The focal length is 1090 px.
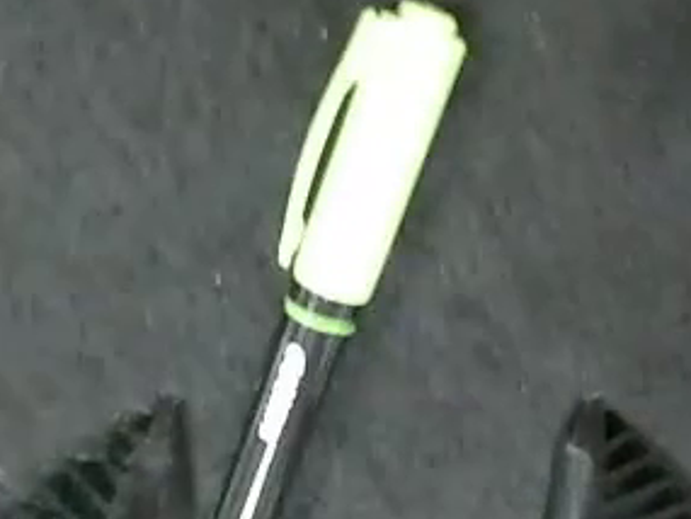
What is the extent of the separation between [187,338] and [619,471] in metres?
0.08

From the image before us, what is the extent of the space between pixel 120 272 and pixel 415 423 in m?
0.05

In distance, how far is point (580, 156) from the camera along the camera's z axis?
160 millimetres

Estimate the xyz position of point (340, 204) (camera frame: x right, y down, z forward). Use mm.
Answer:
(-1, -8, 156)

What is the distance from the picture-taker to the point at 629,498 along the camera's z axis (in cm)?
11.0

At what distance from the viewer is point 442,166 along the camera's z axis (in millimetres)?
162

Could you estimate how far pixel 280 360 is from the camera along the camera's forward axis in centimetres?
16.5

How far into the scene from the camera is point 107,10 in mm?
160

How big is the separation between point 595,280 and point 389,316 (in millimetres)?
31

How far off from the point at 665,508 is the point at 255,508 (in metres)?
0.08

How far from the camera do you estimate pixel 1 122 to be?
166 mm

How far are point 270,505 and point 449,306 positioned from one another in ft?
0.14

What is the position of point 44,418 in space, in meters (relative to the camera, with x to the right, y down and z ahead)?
(-0.050, 0.026, 0.179)

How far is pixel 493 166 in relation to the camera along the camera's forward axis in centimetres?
16.1

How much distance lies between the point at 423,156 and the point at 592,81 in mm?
26

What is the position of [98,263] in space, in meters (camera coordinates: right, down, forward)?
(-0.039, 0.001, 0.171)

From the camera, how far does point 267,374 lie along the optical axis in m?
0.17

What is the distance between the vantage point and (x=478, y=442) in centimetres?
17.4
